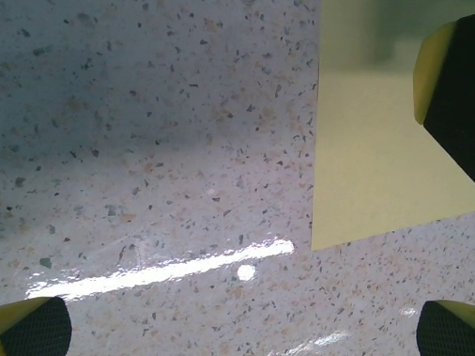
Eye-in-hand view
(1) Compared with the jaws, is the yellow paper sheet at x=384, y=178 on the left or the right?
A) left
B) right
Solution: B)
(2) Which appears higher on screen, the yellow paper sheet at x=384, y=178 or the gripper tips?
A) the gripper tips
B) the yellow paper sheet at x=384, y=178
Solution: B)
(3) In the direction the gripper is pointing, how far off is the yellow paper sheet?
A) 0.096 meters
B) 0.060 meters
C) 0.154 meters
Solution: A)
